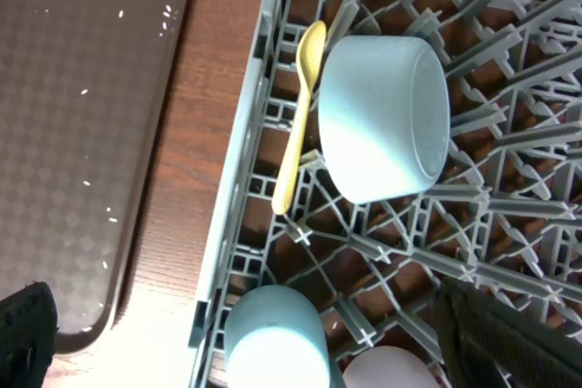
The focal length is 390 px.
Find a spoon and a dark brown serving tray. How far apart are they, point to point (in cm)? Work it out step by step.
Spoon: pixel (309, 52), depth ≈ 31.2 cm
Dark brown serving tray: pixel (20, 50), depth ≈ 35.9 cm
Offset in the image plane ≈ 26.3 cm
Depth offset = 35.9 - 31.2 = 4.7 cm
Distance = sqrt(offset in the image plane^2 + depth offset^2) = sqrt(26.3^2 + 4.7^2) = 26.7 cm
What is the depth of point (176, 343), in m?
0.34
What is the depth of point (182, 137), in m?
0.35
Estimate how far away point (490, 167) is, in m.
0.32
